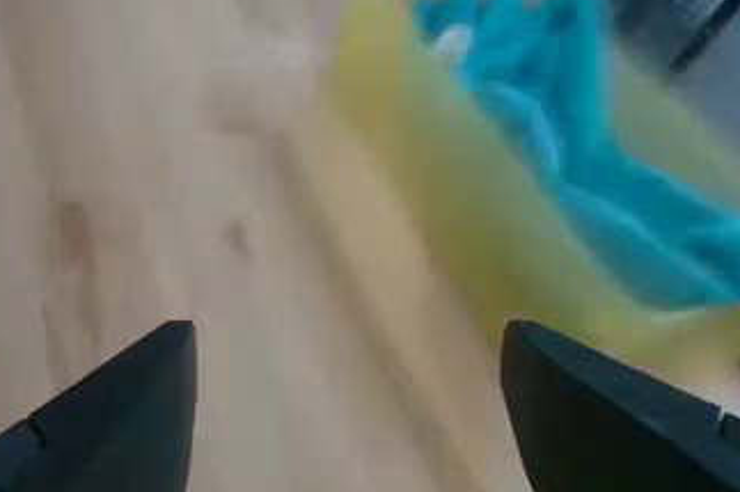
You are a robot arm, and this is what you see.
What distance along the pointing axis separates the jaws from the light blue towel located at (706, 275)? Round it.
18 cm

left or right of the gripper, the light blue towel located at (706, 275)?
Right

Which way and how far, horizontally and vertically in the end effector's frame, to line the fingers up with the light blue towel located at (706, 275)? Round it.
15 cm to the right / 7 cm down

